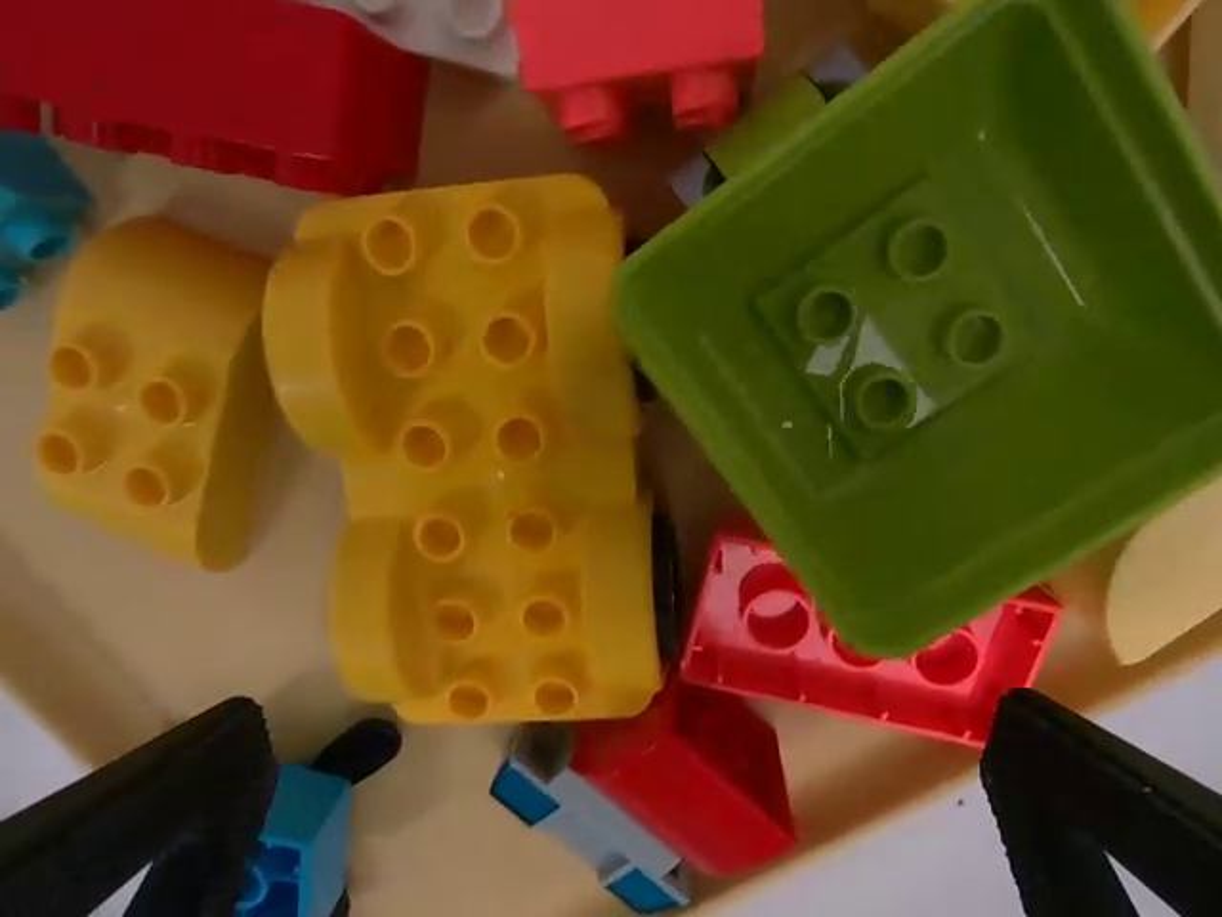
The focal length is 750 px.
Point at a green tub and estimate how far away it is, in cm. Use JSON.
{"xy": [888, 524], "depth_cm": 11.3}
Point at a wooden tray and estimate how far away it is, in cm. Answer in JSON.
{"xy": [430, 793], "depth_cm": 17.5}
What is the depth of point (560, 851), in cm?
17.6
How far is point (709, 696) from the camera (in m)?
0.151
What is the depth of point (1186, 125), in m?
0.084
